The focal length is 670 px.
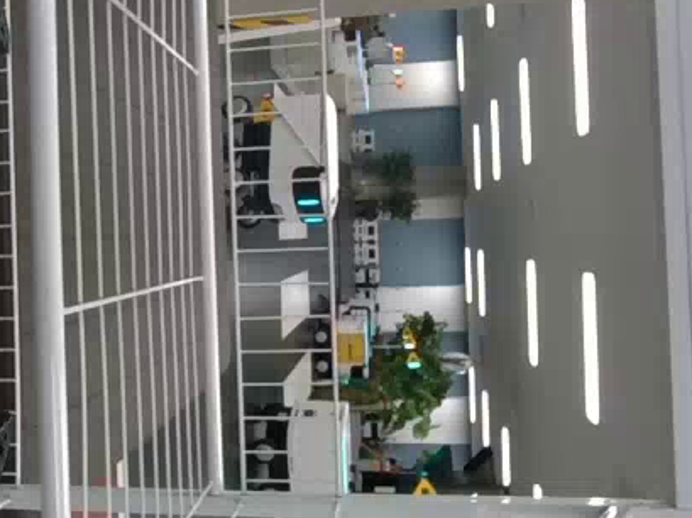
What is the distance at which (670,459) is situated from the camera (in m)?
0.52

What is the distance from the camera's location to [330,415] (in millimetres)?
4740

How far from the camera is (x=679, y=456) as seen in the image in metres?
0.51

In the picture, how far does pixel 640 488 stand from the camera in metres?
4.82

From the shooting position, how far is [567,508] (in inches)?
20.27

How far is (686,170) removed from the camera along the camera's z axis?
501mm
